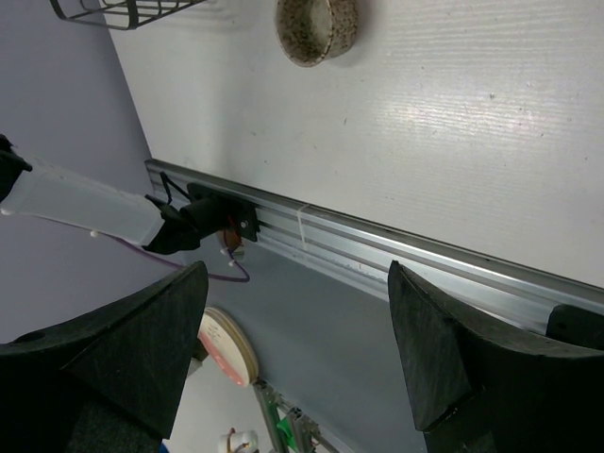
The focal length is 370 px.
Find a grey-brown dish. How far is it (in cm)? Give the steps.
Position in the image: (315, 28)
Endpoints: (277, 33), (355, 33)
Apparent span = 355 - 277 = 78 px
True span ~ 7.3 cm
Distance = focal length * true span / apparent span = 370 * 7.3 / 78 = 34.6 cm
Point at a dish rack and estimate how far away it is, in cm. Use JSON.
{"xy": [118, 14], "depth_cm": 60.3}
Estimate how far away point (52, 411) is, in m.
0.062
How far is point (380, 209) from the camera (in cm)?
39.8
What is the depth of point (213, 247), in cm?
76.0
